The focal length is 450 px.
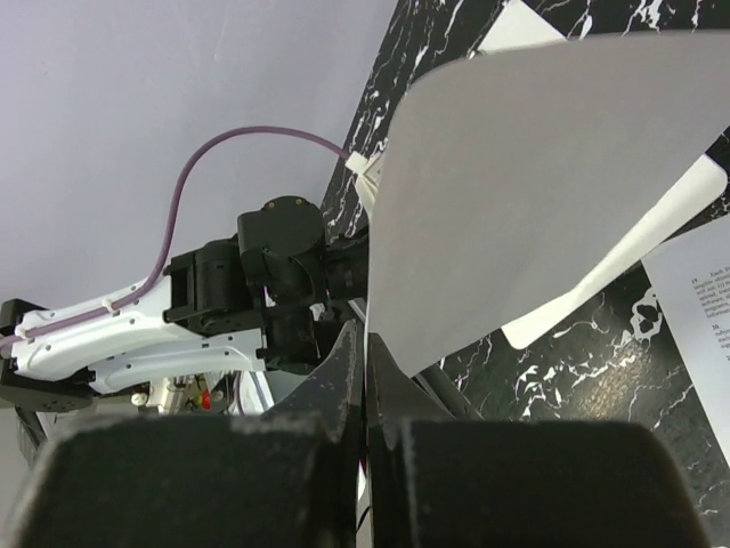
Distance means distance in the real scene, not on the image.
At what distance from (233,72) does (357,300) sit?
15.50 inches

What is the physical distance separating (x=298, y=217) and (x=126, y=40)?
0.453 metres

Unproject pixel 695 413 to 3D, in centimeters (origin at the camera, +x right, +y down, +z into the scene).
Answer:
(22.7, 9.4, 30.8)

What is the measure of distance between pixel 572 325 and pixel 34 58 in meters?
0.708

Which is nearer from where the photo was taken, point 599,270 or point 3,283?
point 599,270

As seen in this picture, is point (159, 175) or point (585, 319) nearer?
point (585, 319)

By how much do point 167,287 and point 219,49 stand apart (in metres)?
0.418

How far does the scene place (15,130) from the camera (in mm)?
598

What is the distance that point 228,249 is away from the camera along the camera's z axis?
41.2cm

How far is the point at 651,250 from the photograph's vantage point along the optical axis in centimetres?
34.0

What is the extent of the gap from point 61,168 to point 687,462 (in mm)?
809

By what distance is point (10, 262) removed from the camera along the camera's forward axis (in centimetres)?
69.2

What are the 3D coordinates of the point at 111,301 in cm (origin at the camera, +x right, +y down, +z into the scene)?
(-24.2, 2.2, 41.5)

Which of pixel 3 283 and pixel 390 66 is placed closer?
pixel 390 66

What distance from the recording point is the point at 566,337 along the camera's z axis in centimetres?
39.1

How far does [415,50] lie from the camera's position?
1.990 ft

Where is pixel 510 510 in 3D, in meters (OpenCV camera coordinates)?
(0.010, 0.016, 0.031)

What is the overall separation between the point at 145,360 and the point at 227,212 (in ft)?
1.182

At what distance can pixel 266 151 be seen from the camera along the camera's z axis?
76.3 centimetres

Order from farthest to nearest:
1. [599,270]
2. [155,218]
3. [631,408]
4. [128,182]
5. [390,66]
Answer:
1. [155,218]
2. [128,182]
3. [390,66]
4. [599,270]
5. [631,408]

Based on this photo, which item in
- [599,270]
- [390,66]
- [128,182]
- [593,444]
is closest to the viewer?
[593,444]

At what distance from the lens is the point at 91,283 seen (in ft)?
2.517

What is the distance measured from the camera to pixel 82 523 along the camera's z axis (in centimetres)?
3.1
